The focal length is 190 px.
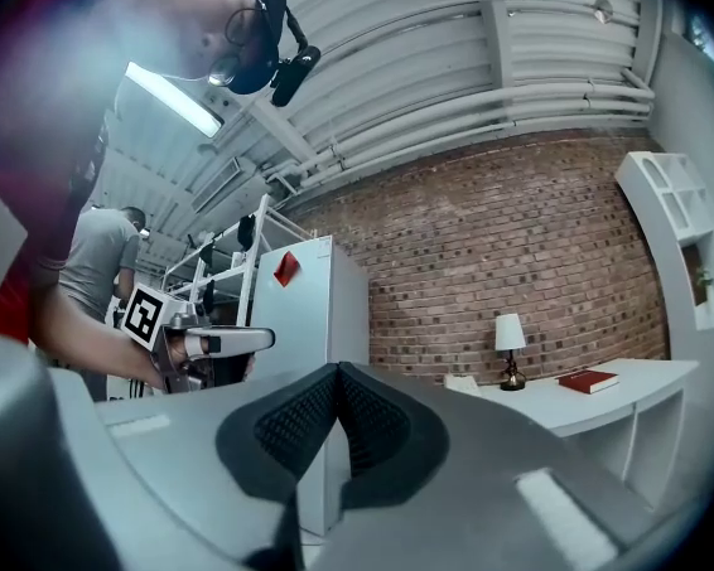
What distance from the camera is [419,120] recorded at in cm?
113.3

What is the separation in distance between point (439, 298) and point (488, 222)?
63.4 centimetres

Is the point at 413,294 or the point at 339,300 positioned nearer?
the point at 339,300

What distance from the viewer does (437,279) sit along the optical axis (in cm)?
124.7

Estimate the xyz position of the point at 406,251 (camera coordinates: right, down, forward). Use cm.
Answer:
(37.1, -25.0, 139.0)

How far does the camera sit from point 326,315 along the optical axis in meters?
0.820

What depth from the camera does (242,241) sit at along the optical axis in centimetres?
110.7

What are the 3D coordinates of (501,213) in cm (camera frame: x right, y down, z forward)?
(101.7, -48.1, 112.6)

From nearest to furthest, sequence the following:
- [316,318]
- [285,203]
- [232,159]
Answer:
[316,318] < [232,159] < [285,203]

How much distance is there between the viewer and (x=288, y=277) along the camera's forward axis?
0.951 meters

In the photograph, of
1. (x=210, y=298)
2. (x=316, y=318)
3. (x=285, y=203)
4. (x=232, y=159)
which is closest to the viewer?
(x=316, y=318)

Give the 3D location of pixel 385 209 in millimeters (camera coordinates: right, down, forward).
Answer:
(250, -645, 1561)

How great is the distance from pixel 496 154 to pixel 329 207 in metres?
1.621

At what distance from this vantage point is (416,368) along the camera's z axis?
3.827ft

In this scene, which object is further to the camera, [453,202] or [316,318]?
[453,202]

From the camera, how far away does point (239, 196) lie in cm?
196.8

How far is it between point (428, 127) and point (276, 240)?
5.144ft

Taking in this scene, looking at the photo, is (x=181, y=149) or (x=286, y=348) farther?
(x=181, y=149)

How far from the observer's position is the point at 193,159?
64.37 inches

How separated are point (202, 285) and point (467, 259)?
2128 mm

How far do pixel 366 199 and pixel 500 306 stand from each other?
1380 mm

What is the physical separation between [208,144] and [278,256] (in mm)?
1435

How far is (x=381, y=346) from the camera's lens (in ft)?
4.298
